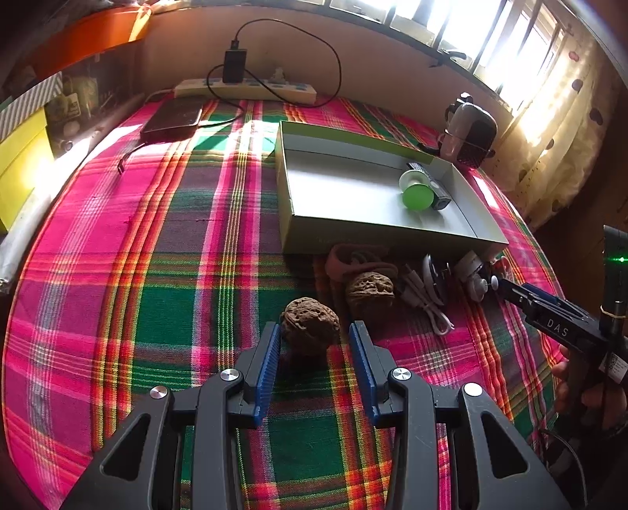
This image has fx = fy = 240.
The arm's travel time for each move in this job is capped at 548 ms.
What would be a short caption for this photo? Gripper reaching toward walnuts on a plaid cloth
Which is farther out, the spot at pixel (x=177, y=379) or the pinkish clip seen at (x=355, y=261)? pinkish clip seen at (x=355, y=261)
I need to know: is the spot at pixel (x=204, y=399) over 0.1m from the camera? Nope
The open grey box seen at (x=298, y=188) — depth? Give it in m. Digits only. 0.207
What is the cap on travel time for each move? 548 ms
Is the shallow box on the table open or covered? Open, with no lid on
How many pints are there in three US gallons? There are 24 US pints in three US gallons.
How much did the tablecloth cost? The photo can't show its price
